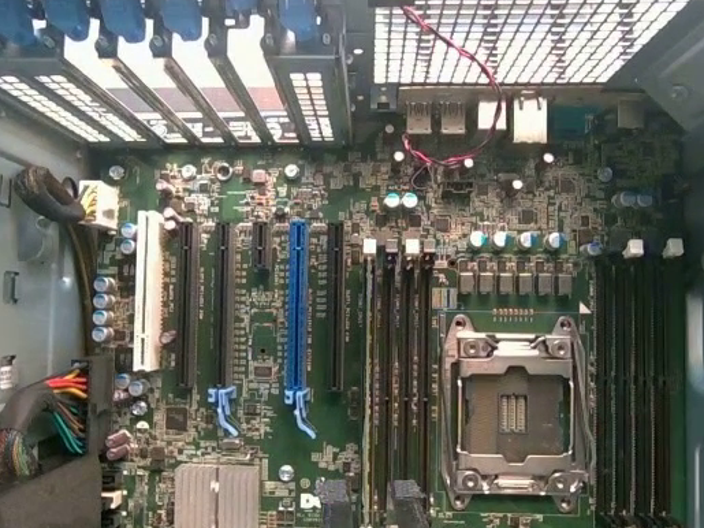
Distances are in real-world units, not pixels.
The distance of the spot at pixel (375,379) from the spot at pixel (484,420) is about 6.2 centimeters.
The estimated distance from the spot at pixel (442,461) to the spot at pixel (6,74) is 26.9 centimeters.
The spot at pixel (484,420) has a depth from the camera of 28.6 centimeters.
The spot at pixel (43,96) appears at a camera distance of 23.3 centimeters.
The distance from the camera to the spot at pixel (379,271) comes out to 29.5 centimeters.
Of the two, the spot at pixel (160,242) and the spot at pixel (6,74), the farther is the spot at pixel (160,242).
